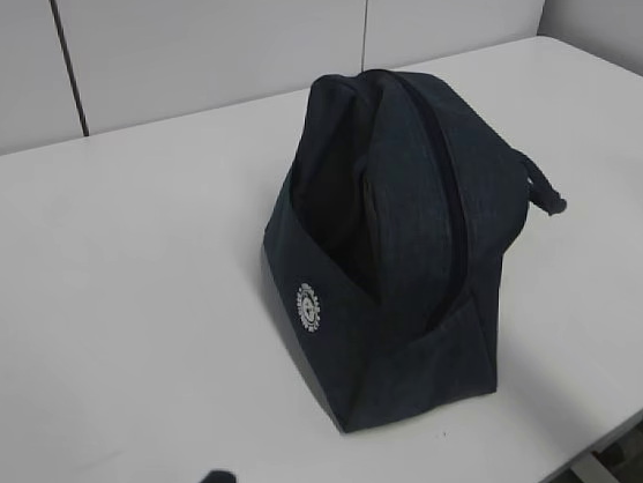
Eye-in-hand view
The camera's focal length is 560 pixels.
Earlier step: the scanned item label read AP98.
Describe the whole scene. A dark blue fabric bag with a round white emblem stands on a plain white surface. Pale panels with thin dark seams run along the back. The rest of the surface is mostly clear.
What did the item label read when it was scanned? AP98
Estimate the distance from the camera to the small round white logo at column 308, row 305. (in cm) 38.1cm.
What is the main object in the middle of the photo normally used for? It is normally used for holding and carrying small belongings.
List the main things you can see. Dark bag, white surface, pale wall panels
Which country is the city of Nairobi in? Nairobi is in Kenya.
